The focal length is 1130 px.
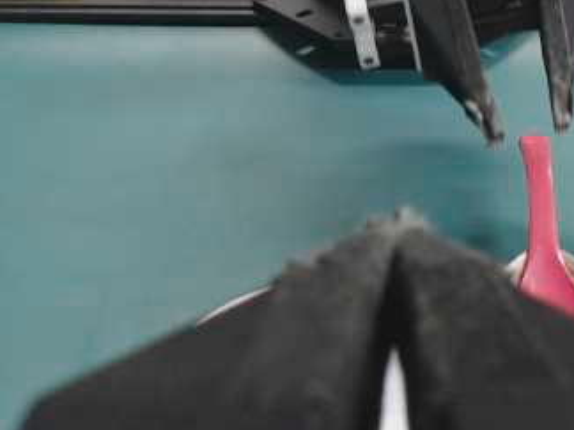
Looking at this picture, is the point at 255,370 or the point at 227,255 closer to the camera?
the point at 255,370

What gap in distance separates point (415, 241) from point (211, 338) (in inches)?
1.40

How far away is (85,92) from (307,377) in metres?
0.658

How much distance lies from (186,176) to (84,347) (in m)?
0.142

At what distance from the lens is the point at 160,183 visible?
639 millimetres

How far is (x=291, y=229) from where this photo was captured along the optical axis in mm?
600

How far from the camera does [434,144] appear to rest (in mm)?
666

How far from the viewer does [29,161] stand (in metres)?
0.657

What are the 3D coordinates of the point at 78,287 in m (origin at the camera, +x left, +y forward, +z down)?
(0.103, 0.571, 0.036)

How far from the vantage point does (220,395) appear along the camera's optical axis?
7.5 centimetres

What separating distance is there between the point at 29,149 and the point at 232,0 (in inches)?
8.63

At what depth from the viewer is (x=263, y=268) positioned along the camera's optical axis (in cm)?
57.6

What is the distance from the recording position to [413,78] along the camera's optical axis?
727 mm

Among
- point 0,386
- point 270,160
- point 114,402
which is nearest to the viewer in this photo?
point 114,402

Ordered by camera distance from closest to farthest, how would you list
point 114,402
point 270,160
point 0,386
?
point 114,402 → point 0,386 → point 270,160

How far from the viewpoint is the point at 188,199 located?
62.7cm

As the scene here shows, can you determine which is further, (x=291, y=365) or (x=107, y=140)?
(x=107, y=140)

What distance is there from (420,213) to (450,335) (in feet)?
1.714

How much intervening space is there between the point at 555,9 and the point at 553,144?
138mm

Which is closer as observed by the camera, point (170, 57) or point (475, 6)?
point (475, 6)

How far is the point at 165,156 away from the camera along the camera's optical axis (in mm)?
661

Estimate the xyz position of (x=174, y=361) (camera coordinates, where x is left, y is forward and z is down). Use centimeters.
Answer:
(0.8, 8.1, 1.0)

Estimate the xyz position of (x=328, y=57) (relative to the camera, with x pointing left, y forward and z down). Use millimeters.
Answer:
(-28, 747, -104)
